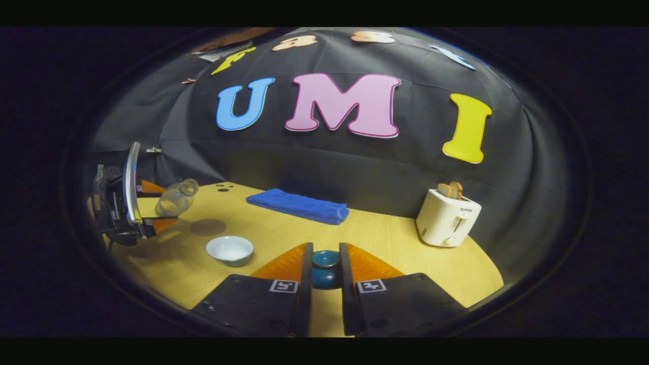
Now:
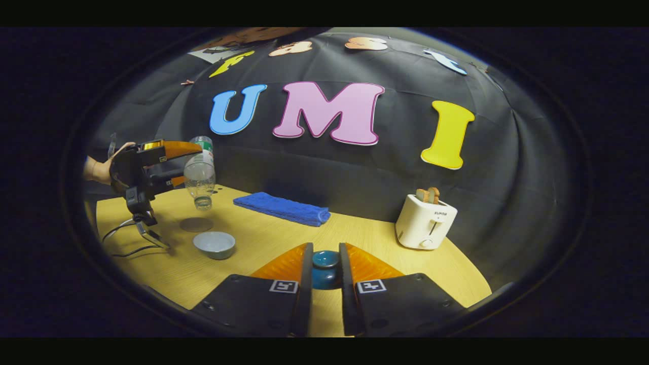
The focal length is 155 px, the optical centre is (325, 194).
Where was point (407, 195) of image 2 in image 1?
[429, 190]
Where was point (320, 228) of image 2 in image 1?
[340, 227]
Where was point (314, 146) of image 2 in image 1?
[331, 139]
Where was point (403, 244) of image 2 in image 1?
[426, 241]
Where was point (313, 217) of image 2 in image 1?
[331, 215]
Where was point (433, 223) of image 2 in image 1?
[458, 219]
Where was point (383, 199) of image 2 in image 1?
[404, 195]
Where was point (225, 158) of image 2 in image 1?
[235, 154]
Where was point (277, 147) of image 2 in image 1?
[290, 142]
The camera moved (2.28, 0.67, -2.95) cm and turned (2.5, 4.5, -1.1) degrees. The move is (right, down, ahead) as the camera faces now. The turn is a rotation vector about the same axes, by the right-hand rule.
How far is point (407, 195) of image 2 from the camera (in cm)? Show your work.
Same point in image 1: (429, 190)
Lens distortion: too large to triangulate
Estimated depth: about 47.0 cm
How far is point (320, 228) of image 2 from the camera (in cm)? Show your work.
Same point in image 1: (340, 227)
Lens distortion: small
With the camera's turn undone = (340, 227) rotated by (-2.5, -4.5, 1.1) degrees = (327, 234)
Disparity in x = 327 - 320 = 7 px, too small to triangulate
Estimated depth: about 42.9 cm
